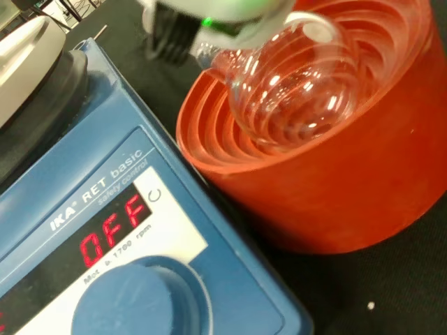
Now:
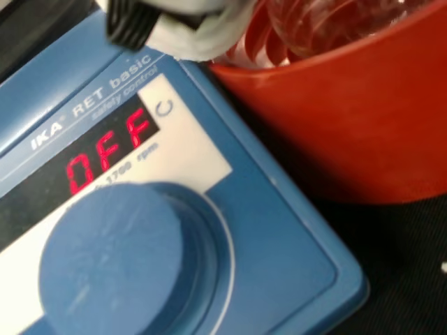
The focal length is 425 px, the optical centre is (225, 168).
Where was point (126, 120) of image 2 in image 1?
[125, 205]
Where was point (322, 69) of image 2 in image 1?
[265, 171]
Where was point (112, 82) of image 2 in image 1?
[112, 172]
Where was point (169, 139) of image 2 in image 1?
[159, 220]
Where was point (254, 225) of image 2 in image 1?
[225, 287]
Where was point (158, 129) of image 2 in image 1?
[151, 212]
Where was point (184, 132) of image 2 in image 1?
[170, 214]
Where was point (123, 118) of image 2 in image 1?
[123, 203]
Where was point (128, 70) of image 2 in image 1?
[124, 162]
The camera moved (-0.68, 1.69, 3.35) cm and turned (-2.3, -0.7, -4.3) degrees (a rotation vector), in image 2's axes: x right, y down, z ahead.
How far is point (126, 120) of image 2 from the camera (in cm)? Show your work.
Match in image 1: (125, 205)
Lens distortion: small
With the camera's turn undone = (125, 205) rotated by (2.3, 0.7, 4.3) degrees = (129, 180)
Disparity in y = 180 - 120 = 60 px
Pixels from centre = 180 - 168 = 12 px
Depth = (focal length · move down - pixels from centre · move ahead) / disparity = (425 · 1.69 - 12 · 3.35) / 60 = (718.25 - 40.2) / 60 = 678.05 / 60 = 11.3 cm
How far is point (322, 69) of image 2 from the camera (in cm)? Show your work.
Match in image 1: (265, 171)
Lens distortion: small
With the camera's turn undone = (265, 171) rotated by (2.3, 0.7, 4.3) degrees = (271, 157)
Disparity in y = 157 - 69 = 88 px
Pixels from centre = 157 - 168 = -11 px
Depth = (focal length · move down - pixels from centre · move ahead) / disparity = (425 · 1.69 - (-11) · 3.35) / 88 = (718.25 - (-36.85)) / 88 = 755.1 / 88 = 8.6 cm
